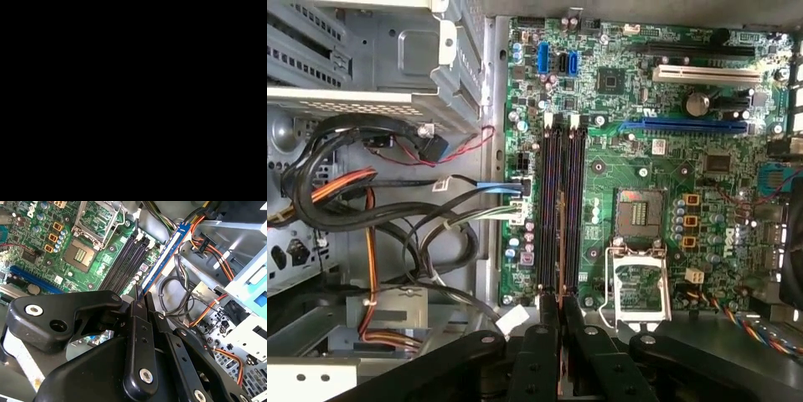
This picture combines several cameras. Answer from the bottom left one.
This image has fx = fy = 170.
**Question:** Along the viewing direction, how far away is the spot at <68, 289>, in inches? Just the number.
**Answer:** 11.4

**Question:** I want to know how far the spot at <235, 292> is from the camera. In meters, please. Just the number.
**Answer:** 0.135

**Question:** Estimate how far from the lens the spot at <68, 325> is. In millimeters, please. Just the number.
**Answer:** 71

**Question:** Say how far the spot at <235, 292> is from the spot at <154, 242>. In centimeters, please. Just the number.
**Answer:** 14.8

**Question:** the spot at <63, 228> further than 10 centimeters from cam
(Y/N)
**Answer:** Y

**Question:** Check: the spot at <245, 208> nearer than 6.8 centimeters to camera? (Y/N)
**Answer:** N

